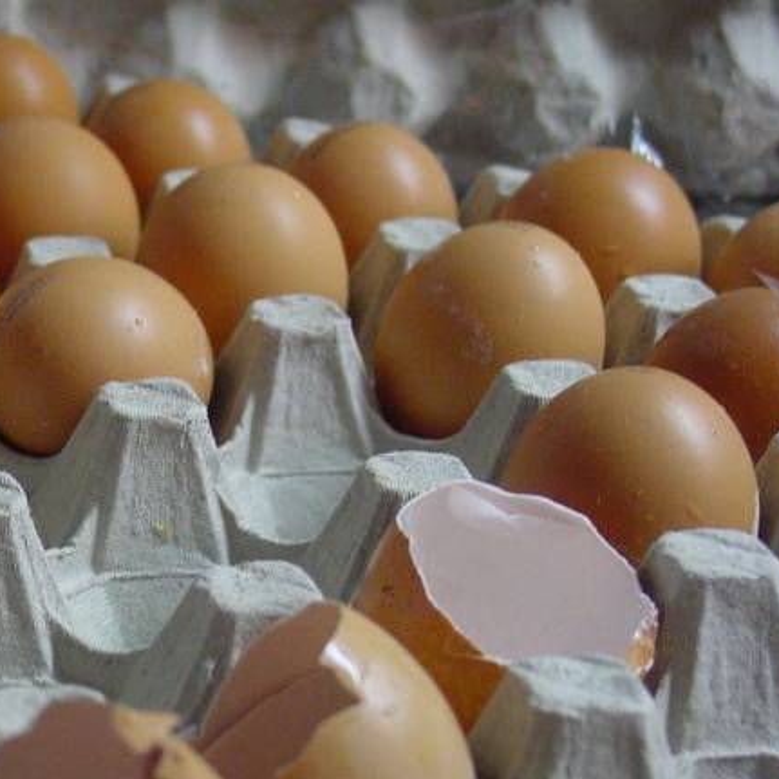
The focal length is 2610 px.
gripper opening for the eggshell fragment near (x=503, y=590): 4 cm
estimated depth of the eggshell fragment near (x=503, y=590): 40 cm
